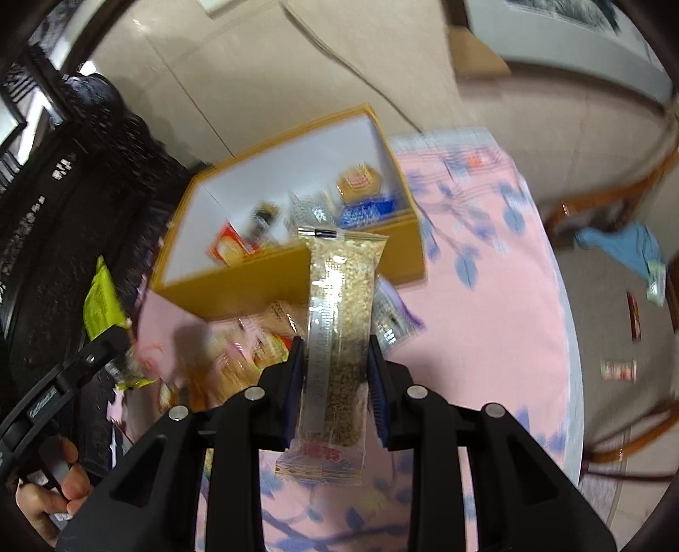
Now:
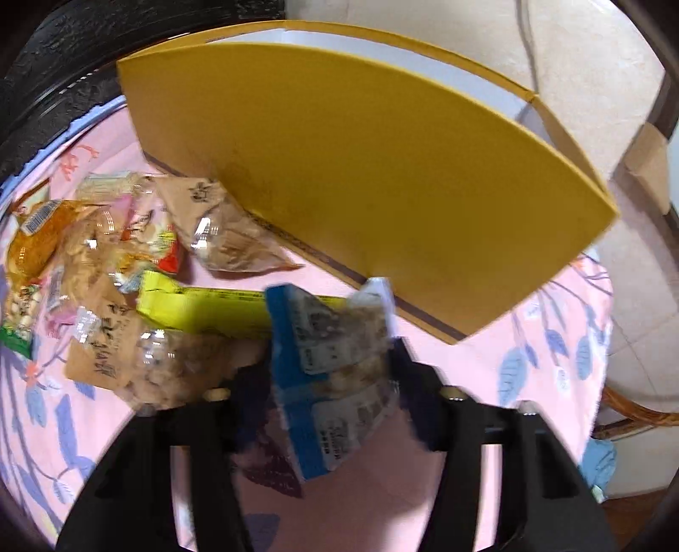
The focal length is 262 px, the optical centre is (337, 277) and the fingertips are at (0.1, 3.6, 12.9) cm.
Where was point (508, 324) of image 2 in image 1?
[447, 248]
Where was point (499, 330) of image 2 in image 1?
[444, 255]
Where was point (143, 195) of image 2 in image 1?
[247, 334]
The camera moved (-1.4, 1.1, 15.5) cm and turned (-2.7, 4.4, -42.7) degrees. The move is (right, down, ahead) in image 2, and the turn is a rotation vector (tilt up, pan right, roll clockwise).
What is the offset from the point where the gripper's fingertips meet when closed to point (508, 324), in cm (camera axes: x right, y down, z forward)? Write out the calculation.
In image 1: (447, 248)
Lens distortion: too large to triangulate
Estimated depth ~ 15.5 cm
Right of the camera ~ 12.2 cm
Down from the camera ~ 3.3 cm
Offset = (right, down, depth) - fingertips = (12.2, 3.3, 15.5) - (0.1, 3.6, 12.9) = (12.1, -0.3, 2.6) cm
Between the fingers? no
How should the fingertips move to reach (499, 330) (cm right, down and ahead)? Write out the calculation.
In image 1: (444, 255)
Lens distortion: too large to triangulate
Estimated depth ~ 15.1 cm
Right of the camera ~ 11.1 cm
Down from the camera ~ 3.6 cm
Offset = (right, down, depth) - fingertips = (11.1, 3.6, 15.1) - (0.1, 3.6, 12.9) = (11.0, 0.0, 2.2) cm
Between the fingers? no
